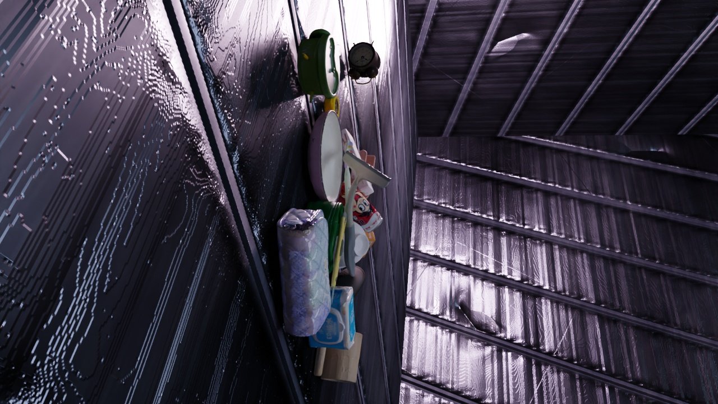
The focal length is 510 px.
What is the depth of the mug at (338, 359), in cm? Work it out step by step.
Edge pixels: (355, 333), (355, 382)
Real size parallel to the image plane: about 10.8 cm
Apparent size = 382 - 333 = 49 px
Depth = focal length * real size / apparent size = 510 * 10.8 / 49 = 112.4 cm
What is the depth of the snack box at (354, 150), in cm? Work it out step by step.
Edge pixels: (346, 129), (368, 196)
Real size parallel to the image plane: about 17.3 cm
Apparent size = sqrt((368 - 346)^2 + (196 - 129)^2) = 71 px
Depth = focal length * real size / apparent size = 510 * 17.3 / 71 = 124.3 cm
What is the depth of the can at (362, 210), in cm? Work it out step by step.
Edge pixels: (342, 184), (379, 226)
Real size parallel to the image plane: about 12.8 cm
Apparent size = sqrt((379 - 342)^2 + (226 - 184)^2) = 56 px
Depth = focal length * real size / apparent size = 510 * 12.8 / 56 = 116.6 cm
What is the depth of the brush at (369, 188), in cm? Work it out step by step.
Edge pixels: (367, 151), (365, 196)
Real size parallel to the image plane: about 12.2 cm
Apparent size = sqrt((367 - 365)^2 + (196 - 151)^2) = 45 px
Depth = focal length * real size / apparent size = 510 * 12.2 / 45 = 138.3 cm
